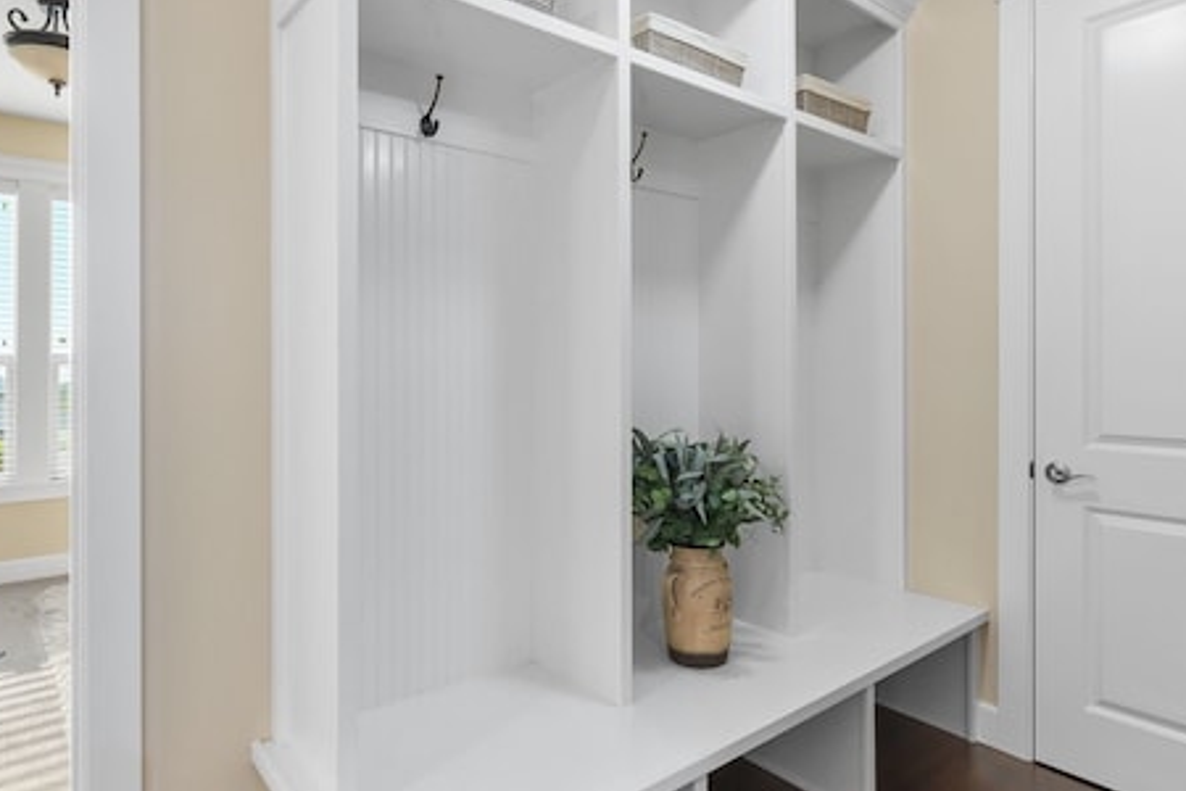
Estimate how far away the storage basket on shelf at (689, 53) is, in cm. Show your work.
Edge pixels: (633, 26), (745, 68)
True size ~ 28.4 cm
Apparent size = sqrt((745 - 633)**2 + (68 - 26)**2) = 120 px
Focal length ~ 770 px
Distance from the camera = focal length * true size / apparent size = 770 * 28.4 / 120 = 182.2 cm
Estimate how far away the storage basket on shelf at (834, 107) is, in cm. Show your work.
Edge pixels: (796, 88), (870, 118)
True size ~ 23.4 cm
Apparent size = sqrt((870 - 796)**2 + (118 - 88)**2) = 80 px
Distance from the camera = focal length * true size / apparent size = 770 * 23.4 / 80 = 225.2 cm
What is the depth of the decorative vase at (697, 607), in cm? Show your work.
Edge pixels: (697, 548), (697, 668)
True size ~ 28.8 cm
Apparent size = 668 - 548 = 120 px
Distance from the camera = focal length * true size / apparent size = 770 * 28.8 / 120 = 184.8 cm
